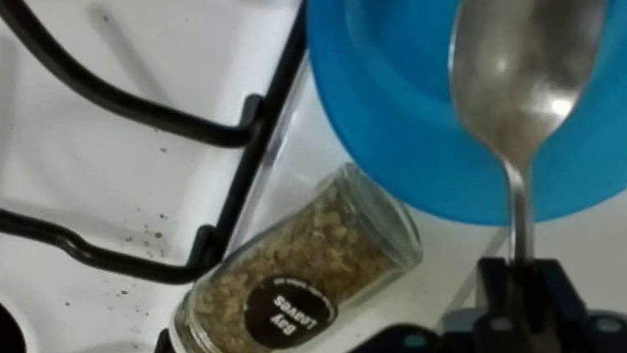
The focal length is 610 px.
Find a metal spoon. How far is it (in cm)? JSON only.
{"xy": [528, 25], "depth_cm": 14.9}
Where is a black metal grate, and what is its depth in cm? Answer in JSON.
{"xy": [247, 135], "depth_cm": 18.6}
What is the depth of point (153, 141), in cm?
23.2
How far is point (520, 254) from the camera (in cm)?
16.4
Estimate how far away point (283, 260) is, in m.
0.20
